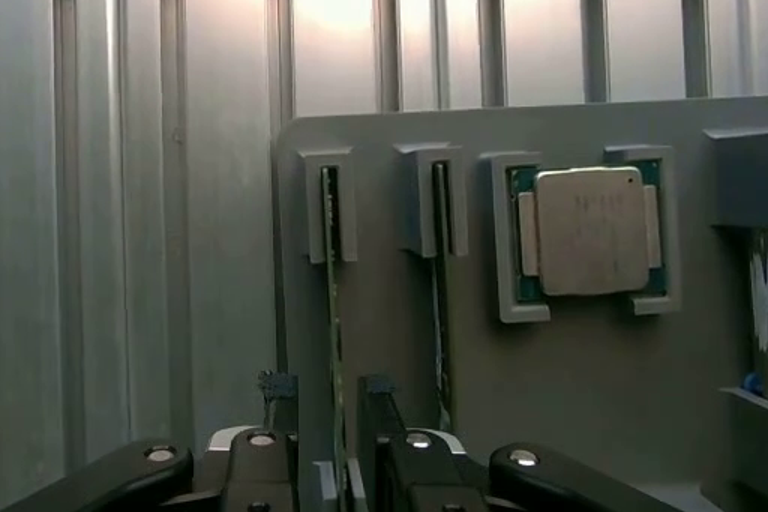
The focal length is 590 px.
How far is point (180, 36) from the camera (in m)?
0.221
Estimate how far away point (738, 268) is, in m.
0.216
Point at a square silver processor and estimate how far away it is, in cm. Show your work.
Pixel: (591, 209)
Edges: (587, 169), (596, 295)
Size in the image = √((596 − 587)² + (295 − 169)²) = 126 px
Actual size ≈ 4.3 cm
Depth = focal length × actual size / size in the image = 590 × 4.3 / 126 = 20.1 cm
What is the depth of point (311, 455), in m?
0.211
